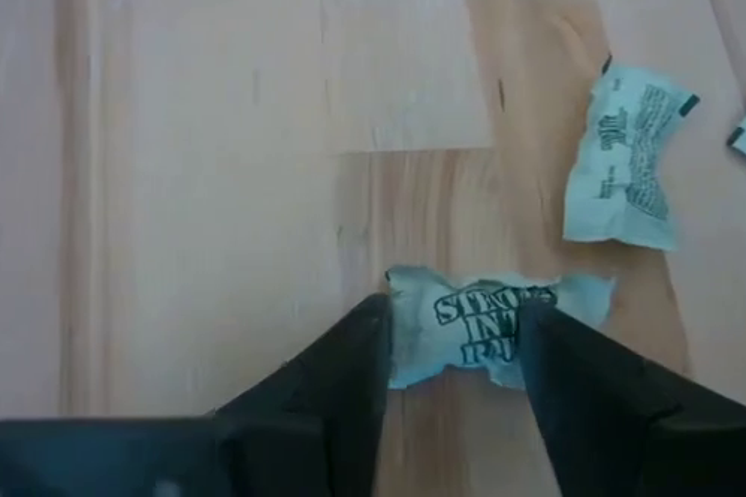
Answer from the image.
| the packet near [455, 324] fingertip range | 0.4 cm |
